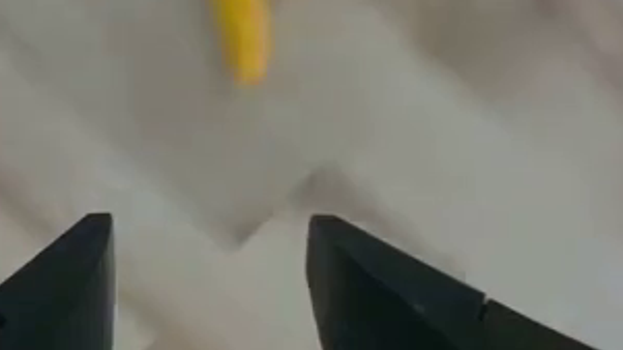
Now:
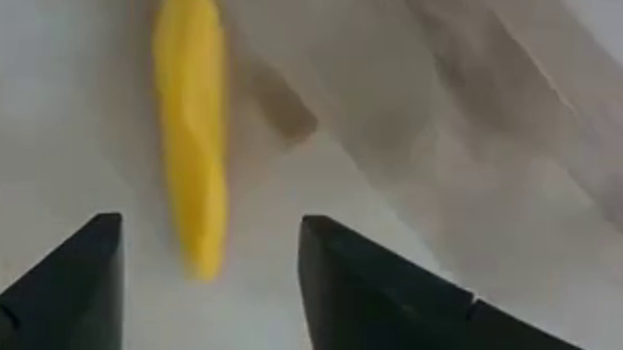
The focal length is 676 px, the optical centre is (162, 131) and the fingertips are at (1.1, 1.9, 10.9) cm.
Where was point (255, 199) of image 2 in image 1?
[283, 22]
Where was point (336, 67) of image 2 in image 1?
out of view
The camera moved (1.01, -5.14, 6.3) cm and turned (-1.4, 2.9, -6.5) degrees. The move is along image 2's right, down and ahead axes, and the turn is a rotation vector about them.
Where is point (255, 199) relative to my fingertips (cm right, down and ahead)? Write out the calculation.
Same point in image 1: (283, 22)
Lens distortion: small
Without the rotation = (283, 22) rotated by (1.4, -2.9, 6.5) degrees = (261, 18)
Disparity in y = 18 - 199 = -181 px
Pixels from centre = 18 - 131 = -113 px
Depth = (focal length · move down - pixels from centre · move ahead) / disparity = (676 · (-5.14) - (-113) · 6.3) / (-181) = (-3474.64 - (-711.9)) / (-181) = -2762.74 / (-181) = 15.3 cm
Right of the camera = (x - centre x) · depth / focal length = (255 - 162) · 15.3 / 676 = 2.1 cm
Down from the camera = (y - centre y) · depth / focal length = (199 - 131) · 15.3 / 676 = 1.5 cm
Offset = (right, down, depth) - fingertips = (2.1, 1.5, 15.3) - (1.1, 1.9, 10.9) = (1.0, -0.4, 4.4) cm
Between the fingers? no
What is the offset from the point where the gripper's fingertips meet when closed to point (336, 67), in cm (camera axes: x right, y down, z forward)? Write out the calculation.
Same point in image 1: out of view, so can't triangulate
Depth by eye ≈ 15.1 cm
Right of the camera = (x - centre x) · depth / focal length = (336 - 162) · 15.1 / 676 = 3.9 cm
Down from the camera = (y - centre y) · depth / focal length = (67 - 131) · 15.1 / 676 = -1.4 cm
Offset = (right, down, depth) - fingertips = (3.9, -1.4, 15.1) - (1.1, 1.9, 10.9) = (2.8, -3.3, 4.2) cm
Between the fingers? no
